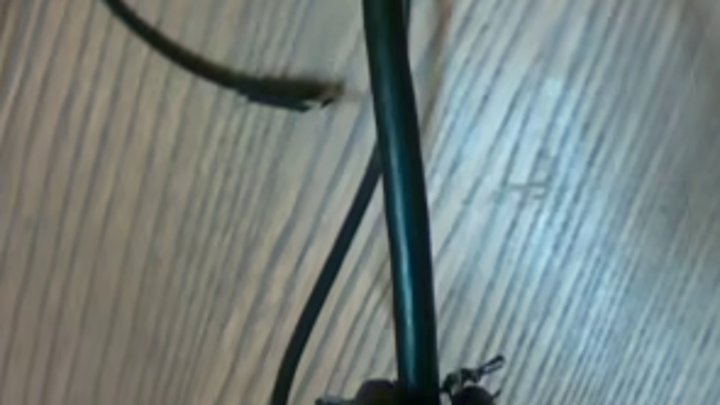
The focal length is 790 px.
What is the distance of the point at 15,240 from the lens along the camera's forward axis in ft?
1.042

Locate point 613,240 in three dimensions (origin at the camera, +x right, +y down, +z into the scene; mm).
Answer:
(75, 11, 229)

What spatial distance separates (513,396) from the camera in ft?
0.814

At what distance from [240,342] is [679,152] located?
160 millimetres

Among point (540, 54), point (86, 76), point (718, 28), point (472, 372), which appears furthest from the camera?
point (86, 76)

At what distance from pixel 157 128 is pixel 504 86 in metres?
0.125

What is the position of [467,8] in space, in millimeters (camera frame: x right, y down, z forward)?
(33, -59, 236)

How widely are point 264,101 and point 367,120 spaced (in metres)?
0.037

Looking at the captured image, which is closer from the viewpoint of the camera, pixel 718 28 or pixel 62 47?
pixel 718 28

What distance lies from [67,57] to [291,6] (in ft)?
0.303

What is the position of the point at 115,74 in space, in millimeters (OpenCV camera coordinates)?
(-86, -46, 289)

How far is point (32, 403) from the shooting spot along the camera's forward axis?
325 millimetres

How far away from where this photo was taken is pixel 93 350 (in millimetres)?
310

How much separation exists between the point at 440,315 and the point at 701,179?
9.3cm

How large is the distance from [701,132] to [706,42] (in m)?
0.025

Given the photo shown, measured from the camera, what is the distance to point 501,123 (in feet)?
0.777

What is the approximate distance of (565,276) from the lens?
0.236m

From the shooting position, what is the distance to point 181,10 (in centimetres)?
27.5

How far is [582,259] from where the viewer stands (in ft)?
0.765

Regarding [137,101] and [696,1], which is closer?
[696,1]

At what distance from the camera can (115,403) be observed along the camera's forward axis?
12.19 inches

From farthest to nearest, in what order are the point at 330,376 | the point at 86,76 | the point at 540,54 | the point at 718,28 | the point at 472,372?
the point at 86,76 > the point at 330,376 > the point at 472,372 > the point at 540,54 > the point at 718,28

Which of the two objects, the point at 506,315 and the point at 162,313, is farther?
the point at 162,313
